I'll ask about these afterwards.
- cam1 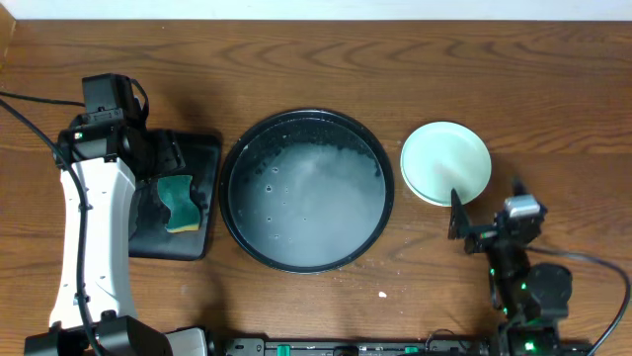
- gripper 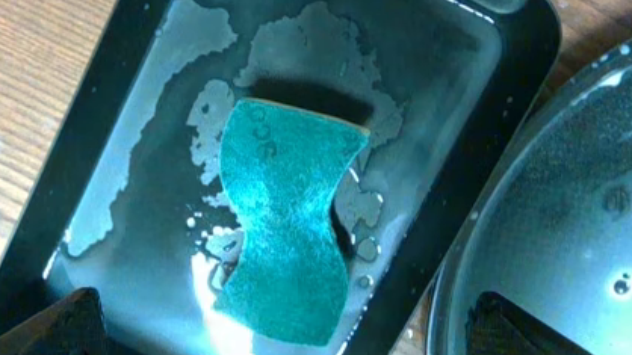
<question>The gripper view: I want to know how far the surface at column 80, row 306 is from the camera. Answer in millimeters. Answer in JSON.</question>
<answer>{"estimate_mm": 89}</answer>
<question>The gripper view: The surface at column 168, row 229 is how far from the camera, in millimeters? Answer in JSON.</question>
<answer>{"estimate_mm": 270}</answer>
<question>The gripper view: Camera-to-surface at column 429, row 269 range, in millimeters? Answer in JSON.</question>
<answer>{"estimate_mm": 244}</answer>
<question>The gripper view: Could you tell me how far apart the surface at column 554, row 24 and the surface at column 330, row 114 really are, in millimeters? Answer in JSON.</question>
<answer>{"estimate_mm": 112}</answer>
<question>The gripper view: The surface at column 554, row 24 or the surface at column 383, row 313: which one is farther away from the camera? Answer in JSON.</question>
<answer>{"estimate": "surface at column 383, row 313"}</answer>
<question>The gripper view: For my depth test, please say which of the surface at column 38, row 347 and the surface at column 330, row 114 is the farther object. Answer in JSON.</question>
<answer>{"estimate": "surface at column 330, row 114"}</answer>
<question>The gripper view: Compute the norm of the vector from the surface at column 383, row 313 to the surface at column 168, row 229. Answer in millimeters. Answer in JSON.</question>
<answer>{"estimate_mm": 125}</answer>
